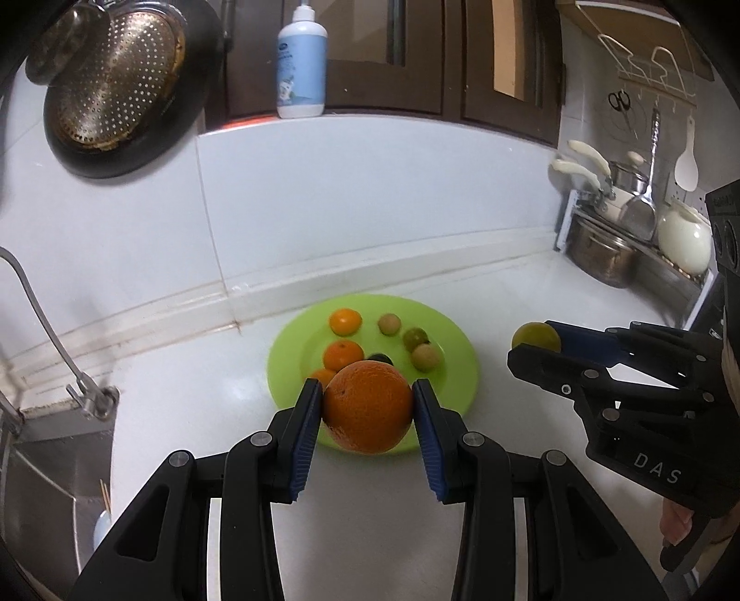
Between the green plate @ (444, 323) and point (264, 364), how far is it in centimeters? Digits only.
21.8
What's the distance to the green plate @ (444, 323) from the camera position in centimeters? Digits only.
33.5
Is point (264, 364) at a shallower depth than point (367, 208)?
Yes
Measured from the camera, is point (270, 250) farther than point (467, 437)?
Yes
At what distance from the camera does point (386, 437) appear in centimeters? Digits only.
10.0
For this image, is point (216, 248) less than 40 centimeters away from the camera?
Yes
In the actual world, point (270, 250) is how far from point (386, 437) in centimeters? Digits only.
30.1
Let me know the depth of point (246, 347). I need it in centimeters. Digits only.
32.6
